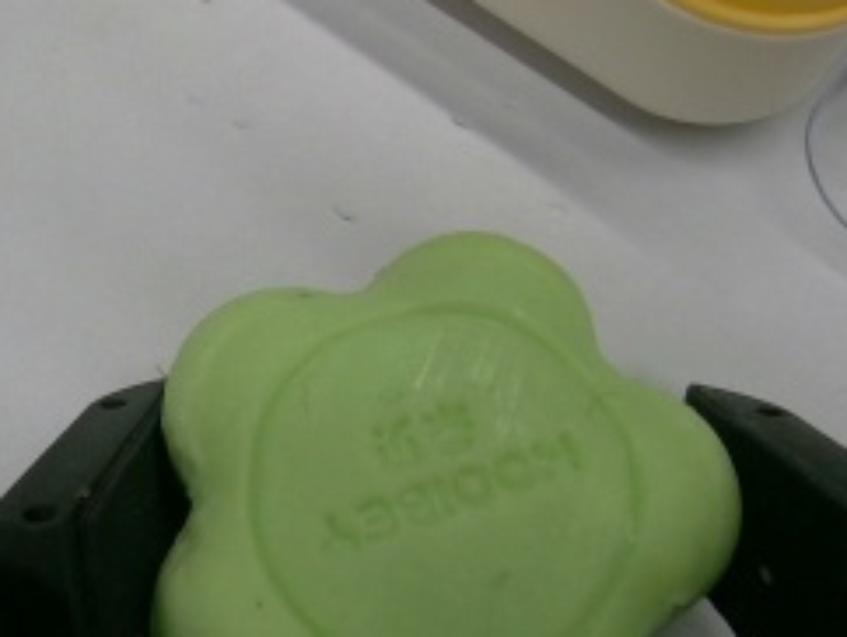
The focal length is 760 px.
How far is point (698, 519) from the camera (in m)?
0.067
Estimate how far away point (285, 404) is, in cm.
6.8
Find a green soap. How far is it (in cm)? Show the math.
Position in the image: (463, 519)
Edge pixels: (165, 422), (688, 602)
Size in pixels = √((688 − 165)² + (602 − 422)²) = 553 px
True size ≈ 5.1 cm
Distance = focal length × true size / size in pixels = 760 × 5.1 / 553 = 7.0 cm
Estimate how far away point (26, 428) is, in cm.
11.3
